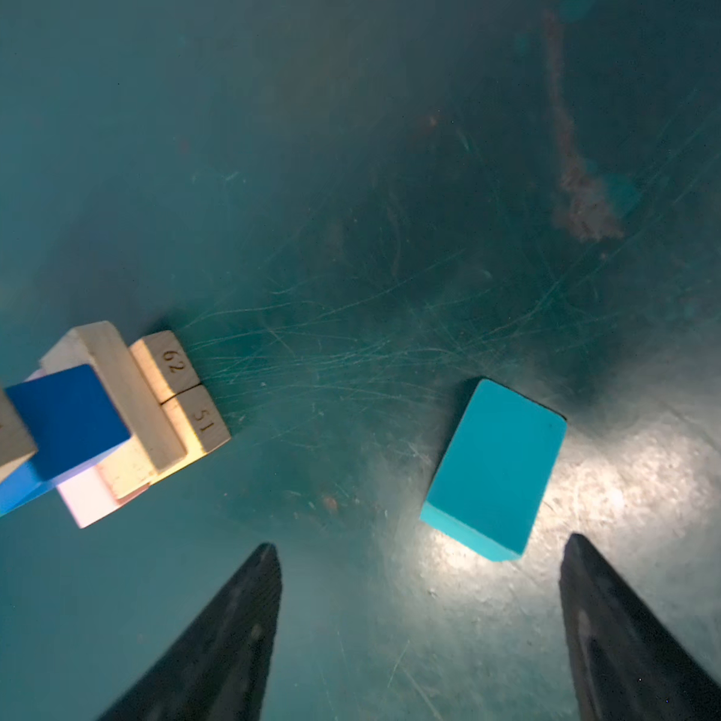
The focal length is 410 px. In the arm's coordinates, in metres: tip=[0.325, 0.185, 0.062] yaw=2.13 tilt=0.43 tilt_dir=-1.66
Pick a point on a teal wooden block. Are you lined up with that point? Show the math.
Teal wooden block: at (484, 499)
Where the gripper would land: (431, 506)
Gap right in the picture ≈ 0.013 m
Gap up in the picture ≈ 0.002 m
Picture right, in the arm's axes = (cos(yaw), sin(yaw)) = (cos(2.13), sin(2.13)) = (-0.531, 0.848)
Picture up, in the arm's axes = (-sin(yaw), cos(yaw)) = (-0.848, -0.531)
Move = gap right × picture right + gap up × picture up = 0.013 × (-0.531, 0.848) + 0.002 × (-0.848, -0.531) = (-0.009, 0.010) m
Goal = tip + move = (0.325, 0.185) + (-0.009, 0.010) = (0.316, 0.195) m
Length of the move = √((-0.009)² + 0.010²) = 0.013 m
Lined up (within 0.02 m)? 0.013 < 0.02, so yes
